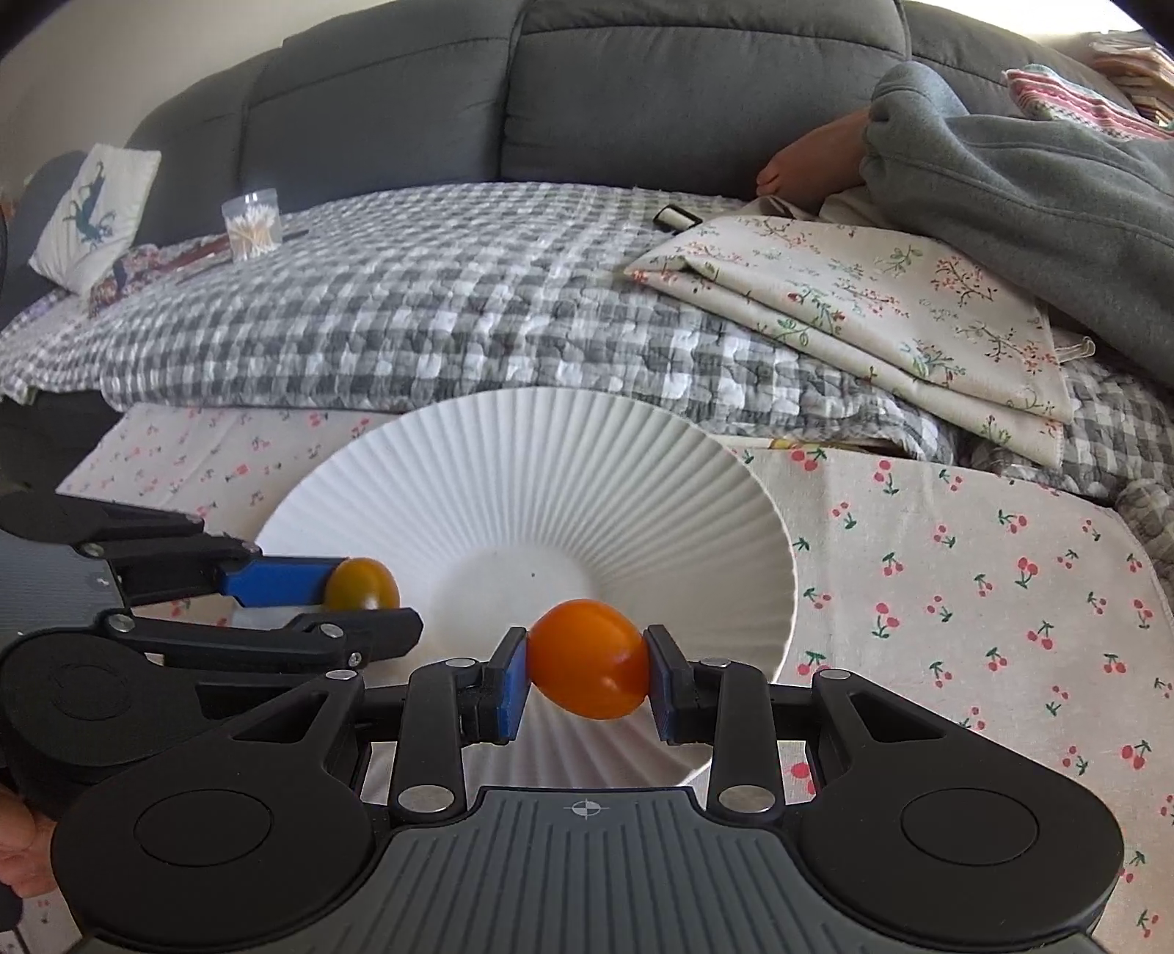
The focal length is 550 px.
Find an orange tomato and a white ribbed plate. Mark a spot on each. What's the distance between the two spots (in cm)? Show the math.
Orange tomato: at (585, 654), depth ≈ 12.6 cm
White ribbed plate: at (515, 501), depth ≈ 25.4 cm
Difference in the image plane ≈ 5.0 cm
Depth difference = 25.4 - 12.6 = 12.8 cm
Total distance = √(difference in the image plane² + depth difference²) = √(5.0² + 12.8²) = 13.7 cm
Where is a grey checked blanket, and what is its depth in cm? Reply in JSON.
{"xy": [409, 299], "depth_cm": 34.8}
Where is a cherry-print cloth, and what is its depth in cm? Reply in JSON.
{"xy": [1004, 604], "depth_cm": 19.8}
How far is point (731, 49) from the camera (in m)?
0.53
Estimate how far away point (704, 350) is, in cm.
30.4
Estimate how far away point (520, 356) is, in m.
0.32
